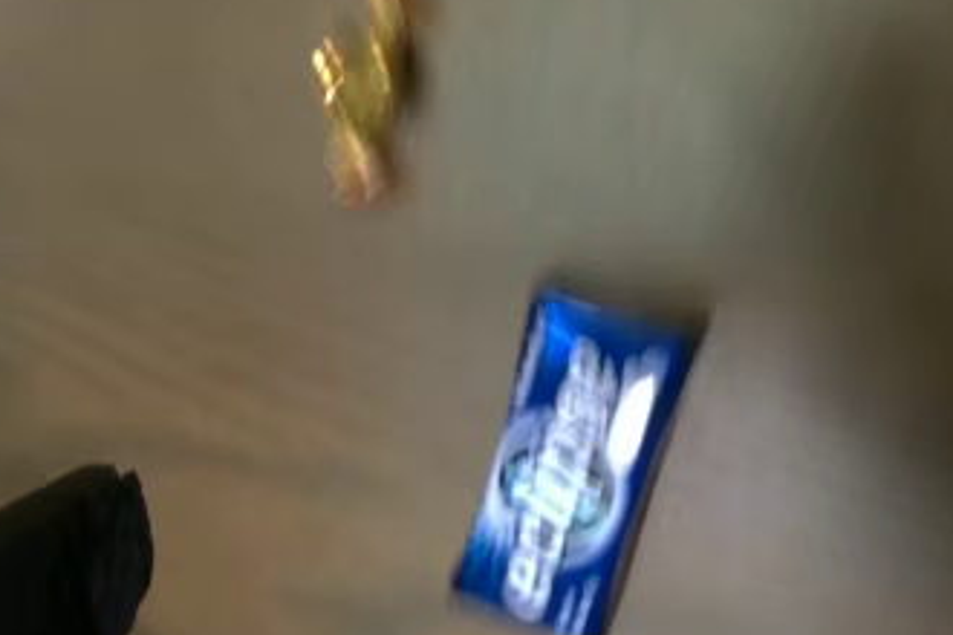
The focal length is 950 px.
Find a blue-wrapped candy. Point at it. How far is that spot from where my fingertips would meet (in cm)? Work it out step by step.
Where the fingertips would meet: at (598, 476), depth ≈ 9.9 cm
Blue-wrapped candy: at (576, 466), depth ≈ 20.3 cm
Ahead = object depth − fingertip depth = 20.3 − 9.9 = 10.4 cm
Right of the fingertips ≈ -0.5 cm
Down from the fingertips ≈ 3.0 cm
Straight-line distance = √(ahead² + right² + down²) = √(10.4² + (-0.5)² + 3.0²) = 10.8 cm
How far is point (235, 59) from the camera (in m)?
0.25
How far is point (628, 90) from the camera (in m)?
0.23
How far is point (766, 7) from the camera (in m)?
0.22
